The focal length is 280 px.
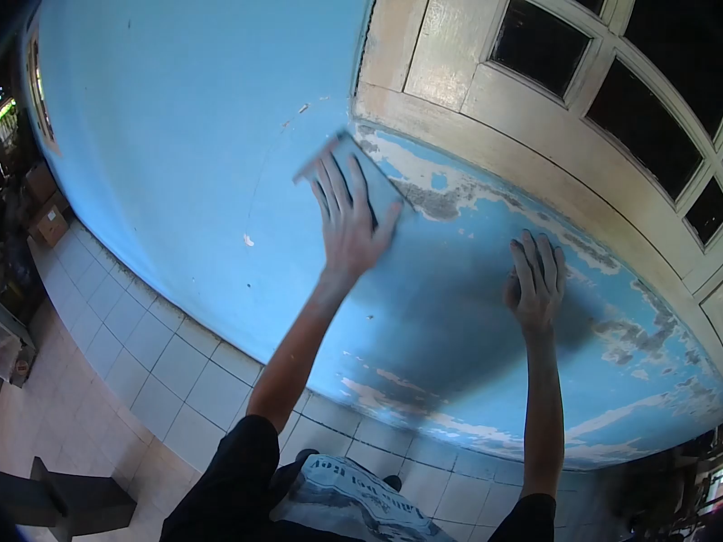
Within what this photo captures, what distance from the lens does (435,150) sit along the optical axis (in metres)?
0.273

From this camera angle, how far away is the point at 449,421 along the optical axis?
0.957m

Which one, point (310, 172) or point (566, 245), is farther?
point (310, 172)

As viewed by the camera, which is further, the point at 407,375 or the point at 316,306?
the point at 407,375

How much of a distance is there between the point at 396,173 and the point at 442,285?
194mm

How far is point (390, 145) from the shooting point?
0.944 feet

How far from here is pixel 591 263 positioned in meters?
0.269

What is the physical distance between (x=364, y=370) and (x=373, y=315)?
13.62 inches

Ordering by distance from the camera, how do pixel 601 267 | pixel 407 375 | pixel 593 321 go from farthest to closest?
pixel 407 375 → pixel 593 321 → pixel 601 267

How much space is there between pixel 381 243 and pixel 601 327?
0.395 m

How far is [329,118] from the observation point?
28.7cm

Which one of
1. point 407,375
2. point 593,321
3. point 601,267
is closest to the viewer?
point 601,267

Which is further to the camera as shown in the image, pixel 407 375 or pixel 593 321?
pixel 407 375

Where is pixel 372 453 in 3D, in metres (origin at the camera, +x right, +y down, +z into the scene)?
(0.057, 0.954, 1.231)

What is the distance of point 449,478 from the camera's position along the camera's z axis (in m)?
1.158

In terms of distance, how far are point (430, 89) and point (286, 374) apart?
37.5 cm

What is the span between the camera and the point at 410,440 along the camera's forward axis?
131.3 cm

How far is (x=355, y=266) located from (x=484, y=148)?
0.217m

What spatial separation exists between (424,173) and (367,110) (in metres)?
0.097

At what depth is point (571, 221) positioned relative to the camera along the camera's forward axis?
0.252 metres

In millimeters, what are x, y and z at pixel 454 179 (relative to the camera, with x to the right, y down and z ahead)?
(103, -102, 287)

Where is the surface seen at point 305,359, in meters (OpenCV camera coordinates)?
(-0.075, 0.120, 0.358)

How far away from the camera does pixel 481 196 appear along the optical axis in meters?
0.287
